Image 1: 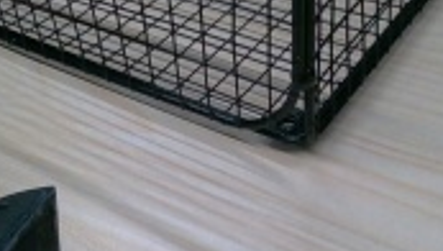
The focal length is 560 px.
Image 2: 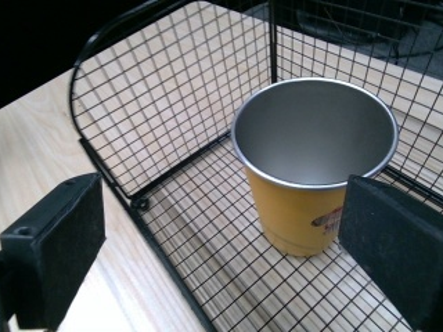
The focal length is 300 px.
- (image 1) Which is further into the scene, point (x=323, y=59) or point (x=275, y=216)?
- point (x=323, y=59)
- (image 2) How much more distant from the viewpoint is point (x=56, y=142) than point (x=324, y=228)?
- ~189 millimeters
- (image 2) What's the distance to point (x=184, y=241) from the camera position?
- ~267 millimeters
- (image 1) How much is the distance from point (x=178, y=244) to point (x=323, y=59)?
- ~108 millimeters
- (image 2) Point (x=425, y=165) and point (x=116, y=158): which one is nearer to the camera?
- point (x=425, y=165)
